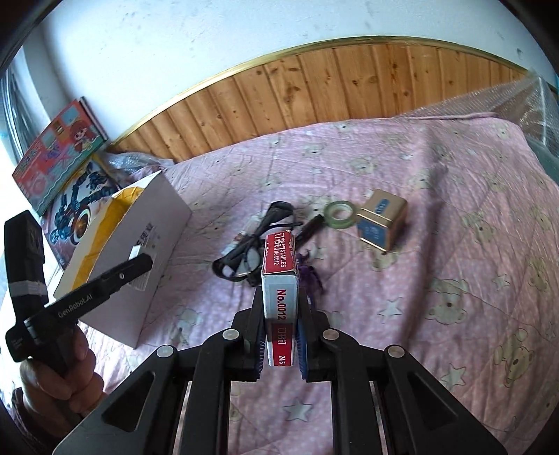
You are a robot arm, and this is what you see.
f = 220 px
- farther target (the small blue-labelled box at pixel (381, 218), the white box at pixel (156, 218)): the white box
